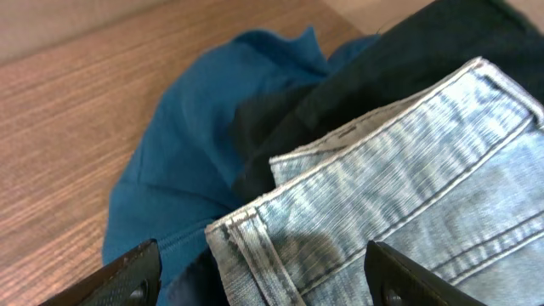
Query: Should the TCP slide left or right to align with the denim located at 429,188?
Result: Right.
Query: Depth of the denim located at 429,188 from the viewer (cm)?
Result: I'd estimate 12 cm.
